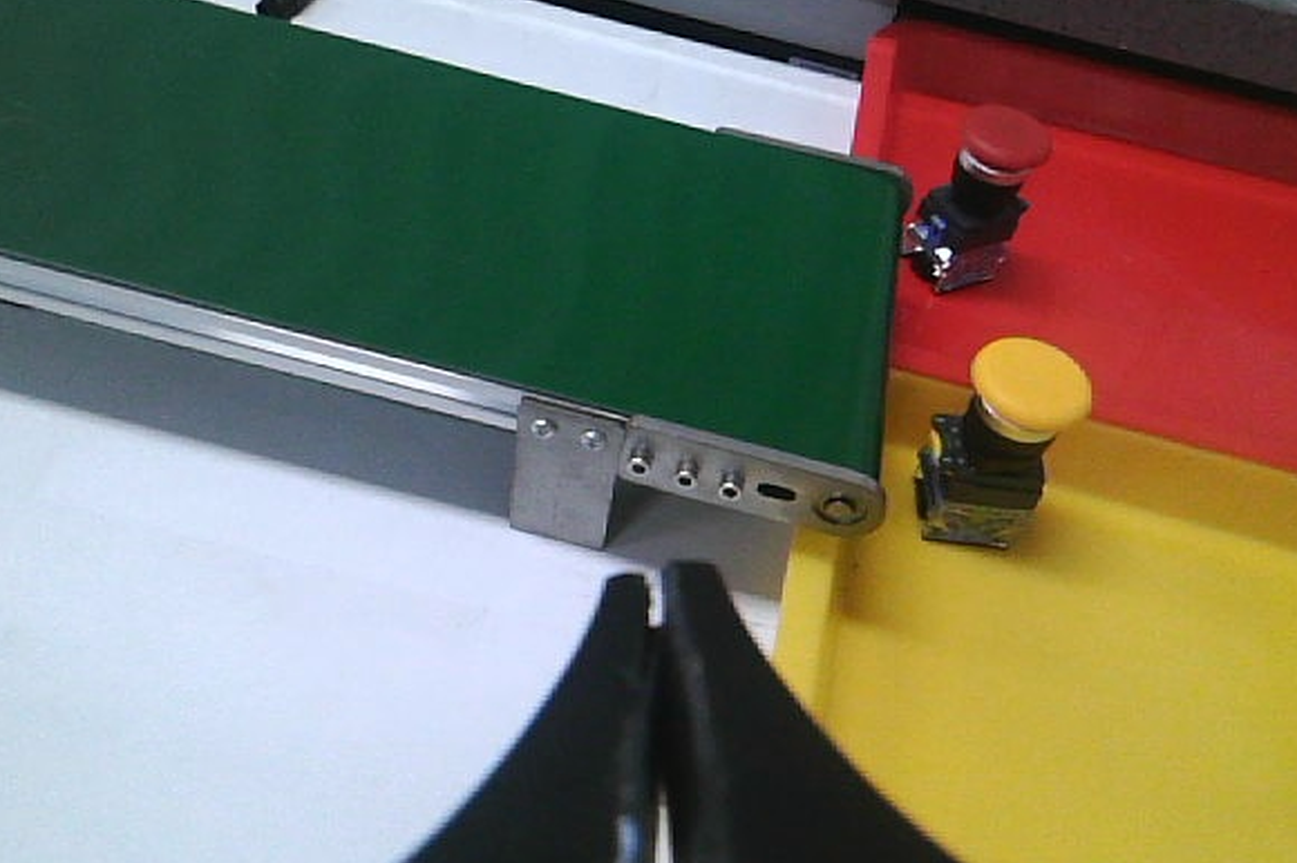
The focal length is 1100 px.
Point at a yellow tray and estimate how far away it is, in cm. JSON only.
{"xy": [1121, 705], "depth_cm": 36.1}
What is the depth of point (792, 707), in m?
0.085
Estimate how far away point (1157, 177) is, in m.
0.569
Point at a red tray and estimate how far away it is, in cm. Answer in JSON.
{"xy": [1195, 247], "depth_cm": 53.4}
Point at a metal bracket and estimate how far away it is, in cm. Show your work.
Position in the image: (569, 446)
Endpoints: (516, 462), (613, 480)
Apparent span = sqrt((613 - 516)^2 + (480 - 462)^2) = 99 px
Physical span: about 3.2 cm
Depth = focal length * physical span / apparent span = 1100 * 3.2 / 99 = 35.6 cm
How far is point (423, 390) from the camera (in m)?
0.336
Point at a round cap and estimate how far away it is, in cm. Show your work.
Position in the image: (1032, 385)
Endpoints: (991, 344), (1070, 423)
Apparent span = sqrt((1070 - 991)^2 + (423 - 344)^2) = 112 px
Physical span: about 3.5 cm
Depth = focal length * physical span / apparent span = 1100 * 3.5 / 112 = 34.4 cm
